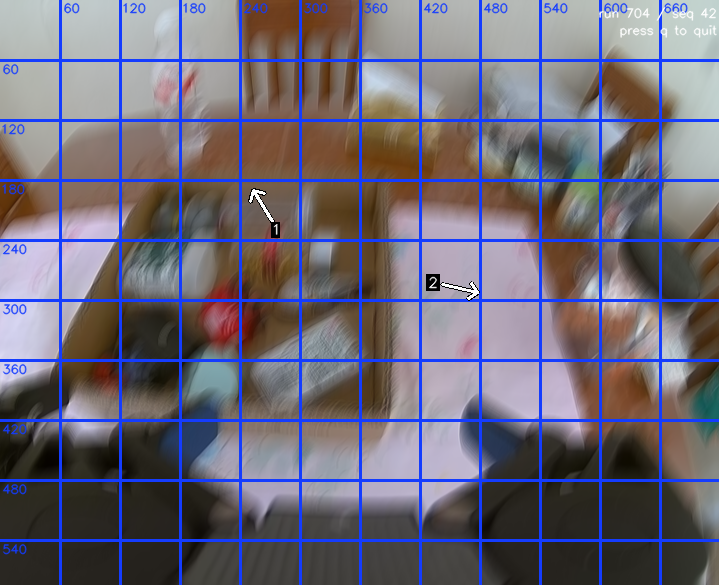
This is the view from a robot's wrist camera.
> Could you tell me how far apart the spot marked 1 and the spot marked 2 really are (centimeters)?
I'd say 25.2cm.
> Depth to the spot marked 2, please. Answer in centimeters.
Maybe 37.7cm.
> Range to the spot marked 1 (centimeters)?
Approximately 36.8cm.
